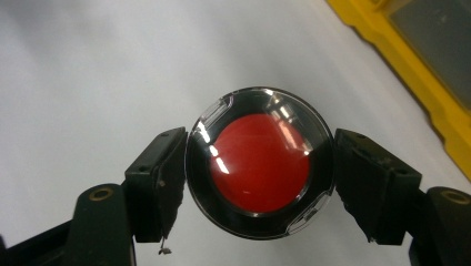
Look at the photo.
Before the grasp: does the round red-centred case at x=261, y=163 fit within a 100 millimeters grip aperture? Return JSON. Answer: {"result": true}
